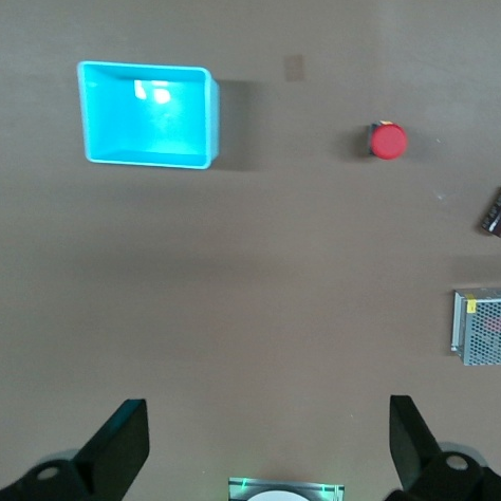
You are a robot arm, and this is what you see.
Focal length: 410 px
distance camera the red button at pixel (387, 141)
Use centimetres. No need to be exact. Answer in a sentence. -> The camera sees the red button at pixel (387, 141) at a depth of 44 centimetres.
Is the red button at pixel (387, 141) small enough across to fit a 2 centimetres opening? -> No.
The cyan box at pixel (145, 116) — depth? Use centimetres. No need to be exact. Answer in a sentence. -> The cyan box at pixel (145, 116) is at a depth of 52 centimetres.
